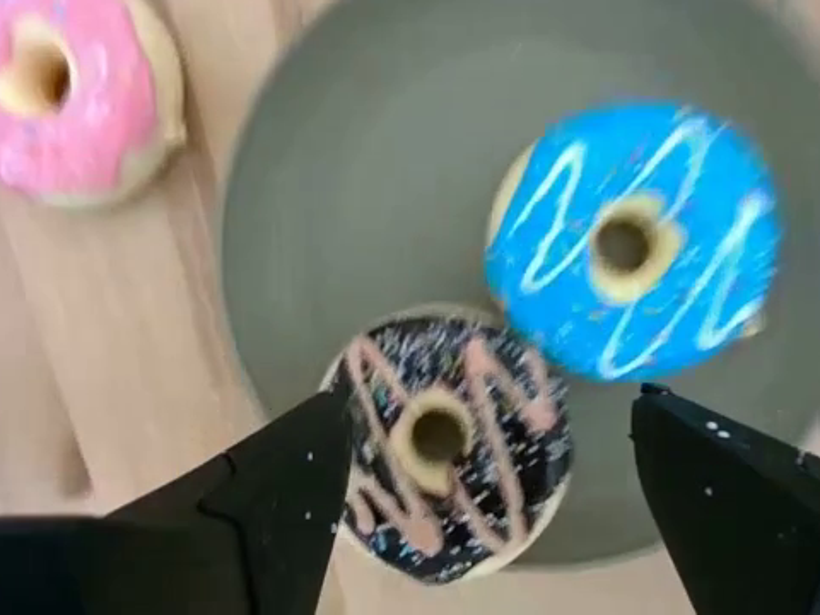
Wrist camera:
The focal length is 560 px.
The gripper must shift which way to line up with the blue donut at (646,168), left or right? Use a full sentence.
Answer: To center on the blue donut at (646,168), the arm must translate right.
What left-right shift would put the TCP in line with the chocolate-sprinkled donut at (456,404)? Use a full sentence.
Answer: The side offset from the fingertips to the chocolate-sprinkled donut at (456,404) works out to 0.6 cm left.
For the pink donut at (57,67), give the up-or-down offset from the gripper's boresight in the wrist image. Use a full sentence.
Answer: In the gripper frame, the pink donut at (57,67)'s up/down displacement from the approach line is 6.7 cm up.
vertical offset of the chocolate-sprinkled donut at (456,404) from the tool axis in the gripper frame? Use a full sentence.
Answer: The up/down move of the end effector in its own frame that lines it up with the chocolate-sprinkled donut at (456,404) is 2.1 cm down.
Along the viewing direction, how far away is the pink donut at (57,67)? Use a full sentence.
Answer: From the lens, the pink donut at (57,67) is about 18.6 cm away.
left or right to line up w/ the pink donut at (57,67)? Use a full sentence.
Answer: Relative to the end effector, the pink donut at (57,67) falls on the left.
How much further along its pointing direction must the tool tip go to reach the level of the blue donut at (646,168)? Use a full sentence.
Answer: Along the tool axis, the blue donut at (646,168) sits beyond the tool tip by 5.6 cm.
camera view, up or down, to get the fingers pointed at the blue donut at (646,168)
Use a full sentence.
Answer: In the camera picture, the vertical way to aim at the blue donut at (646,168) is up.
